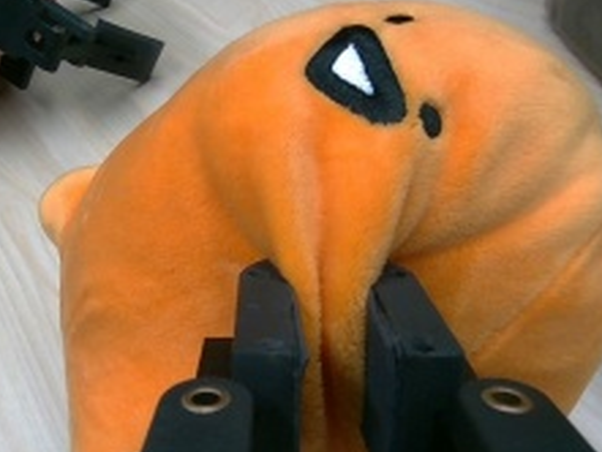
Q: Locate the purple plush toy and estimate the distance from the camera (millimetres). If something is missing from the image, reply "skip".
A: skip
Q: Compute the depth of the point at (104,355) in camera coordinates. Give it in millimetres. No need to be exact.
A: It's about 112 millimetres away.
